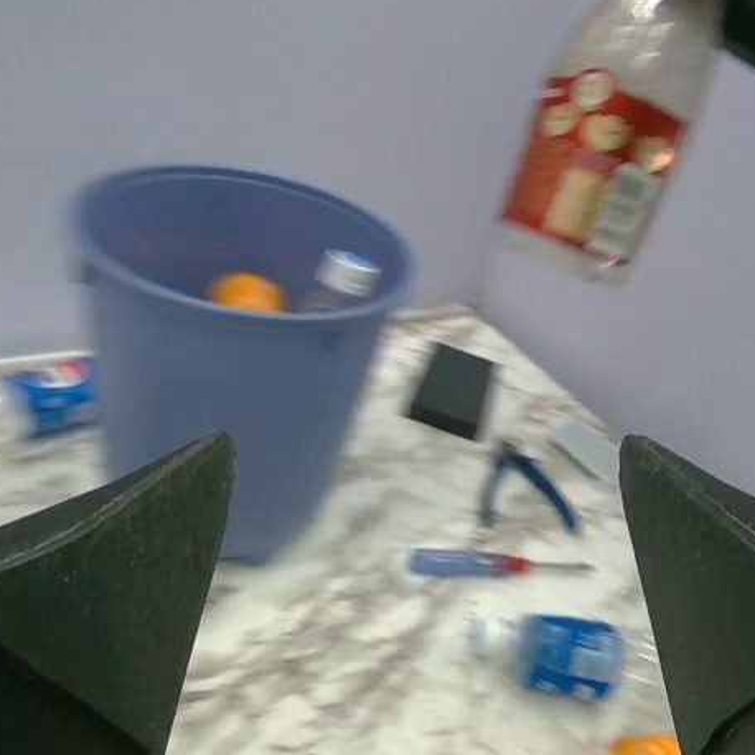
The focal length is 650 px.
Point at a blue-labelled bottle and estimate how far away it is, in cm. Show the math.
Pixel: (572, 656)
Edge pixels: (470, 645), (624, 664)
Span in the image = sqrt((624 - 470)^2 + (664 - 645)^2) = 155 px
Physical span: about 13.0 cm
Distance = focal length * physical span / span in the image = 650 * 13.0 / 155 = 54.5 cm
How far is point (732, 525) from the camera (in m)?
0.09
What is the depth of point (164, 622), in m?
0.11
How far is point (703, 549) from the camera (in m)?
0.10
